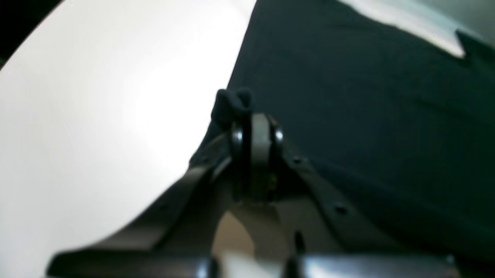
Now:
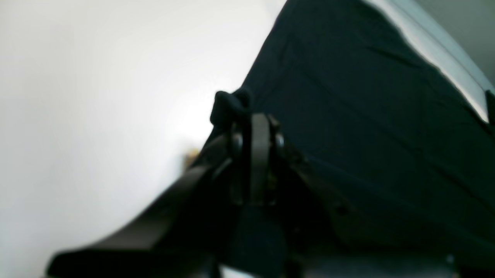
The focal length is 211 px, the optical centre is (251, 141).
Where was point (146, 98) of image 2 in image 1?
[169, 66]
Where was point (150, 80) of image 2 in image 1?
[170, 56]
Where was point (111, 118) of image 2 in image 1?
[149, 80]
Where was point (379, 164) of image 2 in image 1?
[359, 85]
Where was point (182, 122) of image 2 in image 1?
[196, 76]
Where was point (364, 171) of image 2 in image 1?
[346, 92]
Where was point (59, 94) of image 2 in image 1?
[116, 72]
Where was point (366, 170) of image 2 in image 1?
[347, 91]
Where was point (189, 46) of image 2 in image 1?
[191, 33]
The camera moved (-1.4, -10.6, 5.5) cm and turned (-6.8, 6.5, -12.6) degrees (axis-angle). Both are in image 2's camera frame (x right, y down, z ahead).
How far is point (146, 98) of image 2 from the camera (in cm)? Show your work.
Same point in image 1: (169, 66)
Lens distortion: small
With the camera's turn undone = (169, 66) rotated by (6.8, -6.5, 12.6) degrees = (158, 11)
Parallax in y = 11 - 98 = -87 px
Pixels from centre = 11 - 141 = -130 px
Depth = (focal length × move down - pixels from centre × move ahead) / parallax = (211 × (-10.6) - (-130) × 5.5) / (-87) = (-2236.6 - (-715)) / (-87) = -1521.6 / (-87) = 17.5 cm
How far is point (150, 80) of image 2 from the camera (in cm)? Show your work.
Same point in image 1: (170, 56)
Lens distortion: small
With the camera's turn undone = (170, 56) rotated by (6.8, -6.5, 12.6) degrees = (161, 0)
Parallax in y = 0 - 80 = -80 px
Pixels from centre = 0 - 141 = -141 px
Depth = (focal length × move down - pixels from centre × move ahead) / parallax = (211 × (-10.6) - (-141) × 5.5) / (-80) = (-2236.6 - (-775.5)) / (-80) = -1461.1 / (-80) = 18.3 cm
